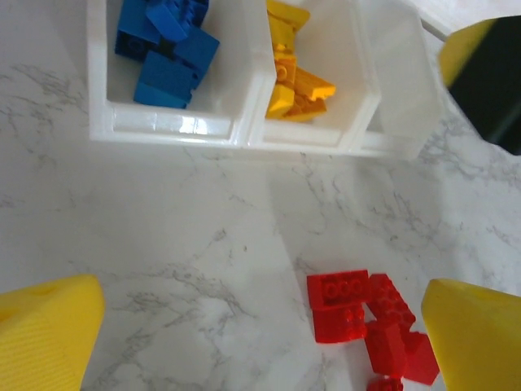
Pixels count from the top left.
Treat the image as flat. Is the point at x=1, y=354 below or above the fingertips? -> Below.
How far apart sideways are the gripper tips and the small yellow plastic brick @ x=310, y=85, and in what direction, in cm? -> 4.5 cm right.
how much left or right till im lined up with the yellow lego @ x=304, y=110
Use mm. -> 42 mm right.
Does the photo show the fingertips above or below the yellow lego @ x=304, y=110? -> Below.
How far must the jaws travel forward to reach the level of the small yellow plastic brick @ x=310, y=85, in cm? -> About 25.6 cm.
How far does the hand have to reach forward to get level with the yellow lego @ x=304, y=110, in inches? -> About 10.5 in.
